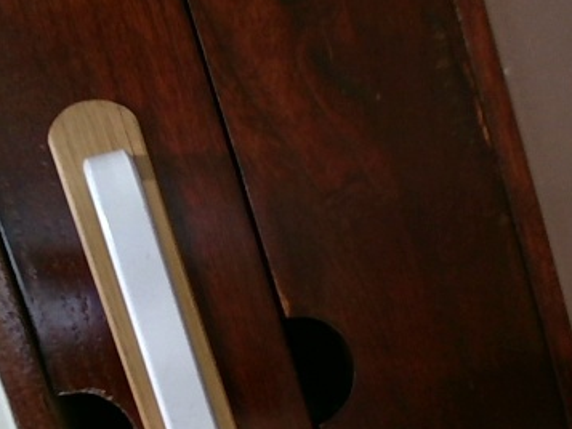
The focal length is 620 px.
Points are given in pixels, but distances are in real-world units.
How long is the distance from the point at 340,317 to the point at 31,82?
13.1 cm

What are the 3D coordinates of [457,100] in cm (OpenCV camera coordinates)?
(6.5, -4.3, 24.0)

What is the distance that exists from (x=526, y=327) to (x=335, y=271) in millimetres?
83

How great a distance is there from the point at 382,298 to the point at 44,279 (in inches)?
4.64

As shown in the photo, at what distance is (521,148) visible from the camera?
24.6 cm

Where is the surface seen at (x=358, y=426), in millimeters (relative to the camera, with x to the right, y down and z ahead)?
(27, 78, 221)

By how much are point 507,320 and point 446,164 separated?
66 mm

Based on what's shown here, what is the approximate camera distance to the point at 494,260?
0.788 feet

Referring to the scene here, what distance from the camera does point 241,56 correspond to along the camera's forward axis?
0.221 metres

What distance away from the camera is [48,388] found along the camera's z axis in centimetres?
20.1

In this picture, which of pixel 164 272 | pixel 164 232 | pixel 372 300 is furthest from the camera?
pixel 372 300

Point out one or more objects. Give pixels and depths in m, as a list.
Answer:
- white loop handle (177,381): 0.177 m

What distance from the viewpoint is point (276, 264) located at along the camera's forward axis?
218mm

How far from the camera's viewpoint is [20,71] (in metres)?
0.204

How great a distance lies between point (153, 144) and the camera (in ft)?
0.695

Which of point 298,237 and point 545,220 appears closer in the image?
point 298,237

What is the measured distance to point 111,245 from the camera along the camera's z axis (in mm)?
177

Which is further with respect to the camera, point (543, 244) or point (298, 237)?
point (543, 244)
